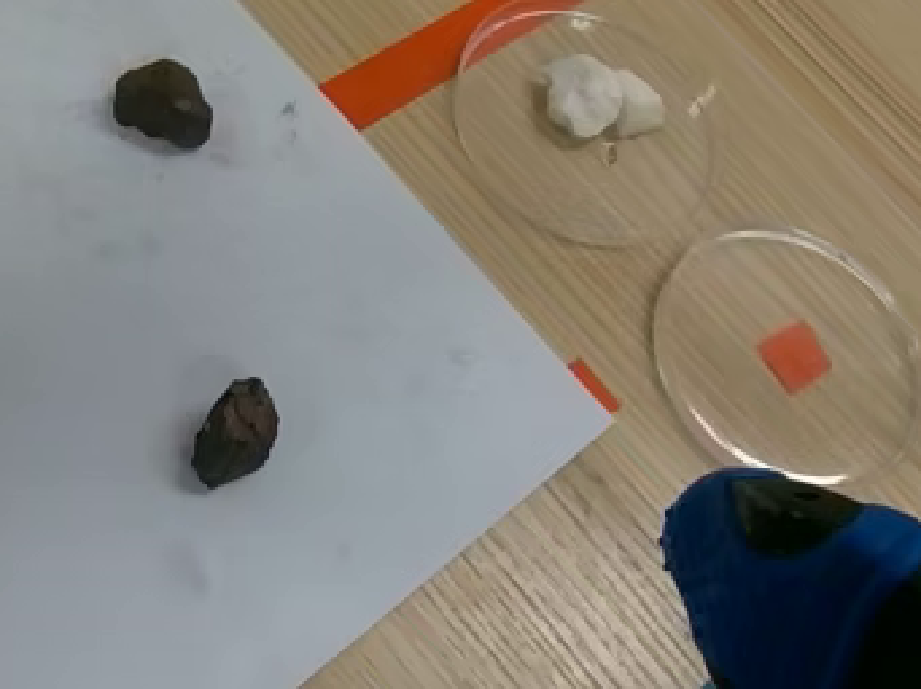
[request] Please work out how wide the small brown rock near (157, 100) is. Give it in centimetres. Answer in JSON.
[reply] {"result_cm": 3}
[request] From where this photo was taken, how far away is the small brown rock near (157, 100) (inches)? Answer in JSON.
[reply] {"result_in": 11}
